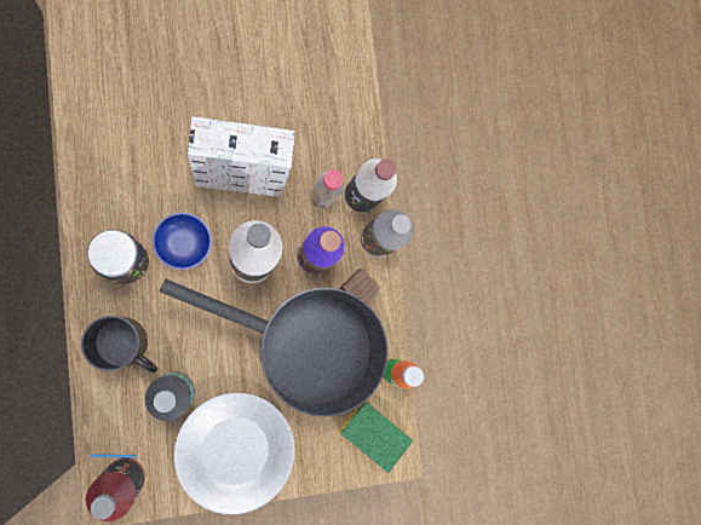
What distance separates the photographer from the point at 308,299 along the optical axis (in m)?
1.08

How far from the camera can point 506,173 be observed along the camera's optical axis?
1922 mm

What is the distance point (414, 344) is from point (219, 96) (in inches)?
38.73

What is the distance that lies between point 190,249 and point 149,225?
0.08 metres

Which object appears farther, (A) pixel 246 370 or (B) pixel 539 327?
(B) pixel 539 327

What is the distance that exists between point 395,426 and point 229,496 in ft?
0.97

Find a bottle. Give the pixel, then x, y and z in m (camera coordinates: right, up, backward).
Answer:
[254, 251], at (-0.127, 0.015, -0.822)

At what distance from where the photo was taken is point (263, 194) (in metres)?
1.08

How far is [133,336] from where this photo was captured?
1020 millimetres

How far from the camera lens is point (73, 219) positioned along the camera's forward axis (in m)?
1.03

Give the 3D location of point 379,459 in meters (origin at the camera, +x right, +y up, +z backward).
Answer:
(0.049, -0.330, -1.038)

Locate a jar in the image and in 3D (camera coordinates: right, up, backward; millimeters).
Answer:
[118,257], at (-344, 8, -917)

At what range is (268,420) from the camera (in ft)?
3.40

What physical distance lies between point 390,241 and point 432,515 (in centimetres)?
109.4

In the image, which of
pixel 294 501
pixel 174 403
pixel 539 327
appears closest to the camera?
pixel 174 403

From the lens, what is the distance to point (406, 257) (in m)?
1.83

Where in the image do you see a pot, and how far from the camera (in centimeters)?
[311,346], 107.2 centimeters

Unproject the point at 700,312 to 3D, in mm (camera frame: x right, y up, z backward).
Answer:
(1114, -160, -1994)

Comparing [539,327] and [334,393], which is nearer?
[334,393]

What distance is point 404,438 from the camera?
1050mm
